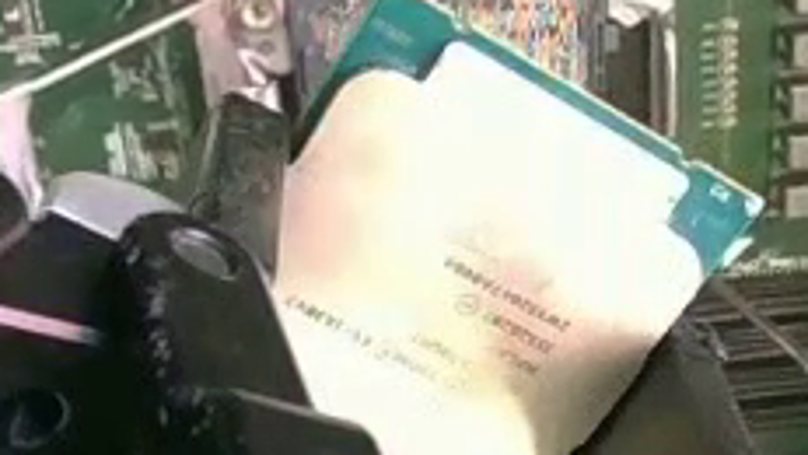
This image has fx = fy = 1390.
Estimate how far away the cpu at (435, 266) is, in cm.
14.6
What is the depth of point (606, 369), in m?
0.147
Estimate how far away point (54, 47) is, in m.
0.267
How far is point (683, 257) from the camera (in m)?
0.141
